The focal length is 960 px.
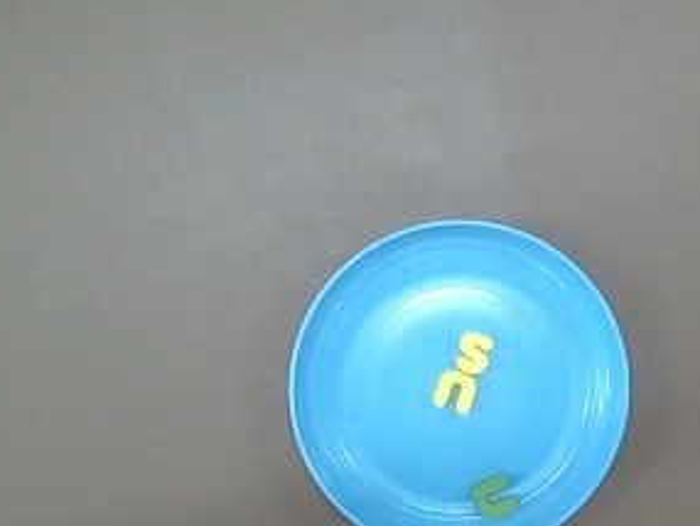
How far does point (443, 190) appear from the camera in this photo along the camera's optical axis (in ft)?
1.872

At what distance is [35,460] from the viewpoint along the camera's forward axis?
57.7cm

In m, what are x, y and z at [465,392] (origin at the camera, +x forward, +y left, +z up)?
(0.560, -0.069, -0.077)

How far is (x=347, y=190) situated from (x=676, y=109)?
201mm

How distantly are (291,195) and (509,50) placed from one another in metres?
0.153

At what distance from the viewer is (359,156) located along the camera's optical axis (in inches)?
22.56

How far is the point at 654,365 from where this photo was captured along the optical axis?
1.848 ft

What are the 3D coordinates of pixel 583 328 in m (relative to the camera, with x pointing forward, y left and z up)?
(0.551, -0.137, -0.038)

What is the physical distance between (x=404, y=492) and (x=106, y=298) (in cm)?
20.9

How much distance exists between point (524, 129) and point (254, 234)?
0.170 metres

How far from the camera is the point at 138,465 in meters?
0.574

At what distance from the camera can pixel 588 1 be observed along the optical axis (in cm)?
57.0

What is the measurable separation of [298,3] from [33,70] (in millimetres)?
156

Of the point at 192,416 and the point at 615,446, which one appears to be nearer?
the point at 615,446

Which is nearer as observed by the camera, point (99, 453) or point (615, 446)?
point (615, 446)

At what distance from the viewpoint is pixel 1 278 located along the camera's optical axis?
580 mm

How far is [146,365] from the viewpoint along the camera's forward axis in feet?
1.888

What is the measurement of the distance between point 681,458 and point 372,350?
7.97 inches

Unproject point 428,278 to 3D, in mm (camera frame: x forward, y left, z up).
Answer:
(562, -47, -10)

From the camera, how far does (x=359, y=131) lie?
22.58 inches
